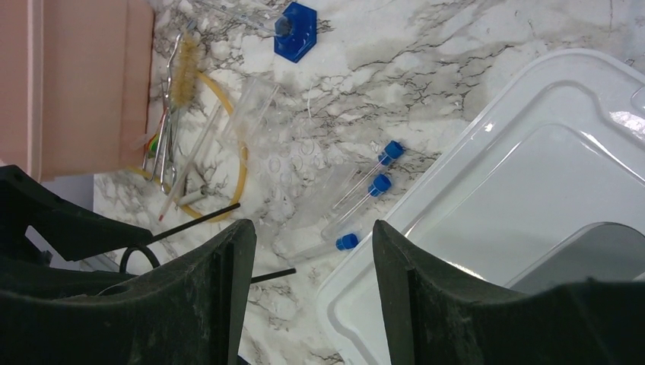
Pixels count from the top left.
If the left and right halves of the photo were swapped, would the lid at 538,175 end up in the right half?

no

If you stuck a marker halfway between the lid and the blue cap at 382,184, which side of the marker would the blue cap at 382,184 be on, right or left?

left

